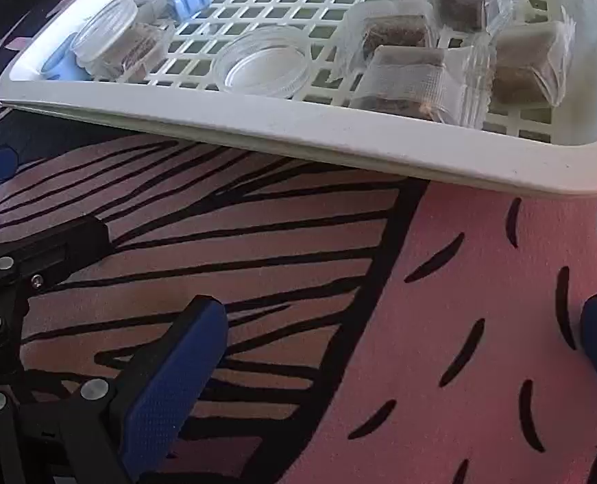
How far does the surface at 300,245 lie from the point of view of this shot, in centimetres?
approx. 13.5 centimetres
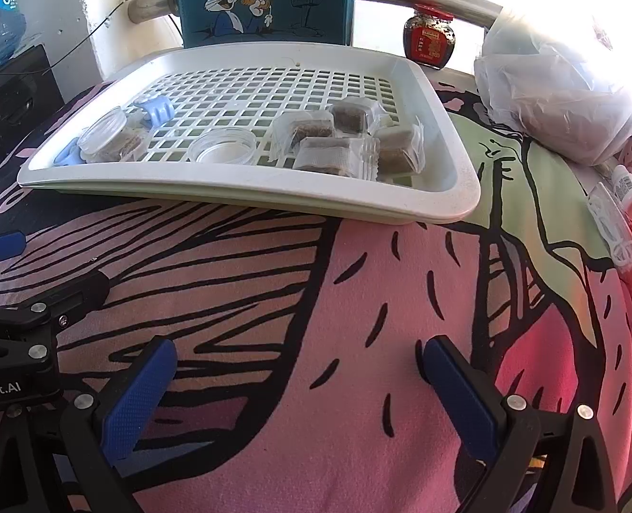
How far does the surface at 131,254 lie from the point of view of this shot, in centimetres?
approx. 13.5 centimetres
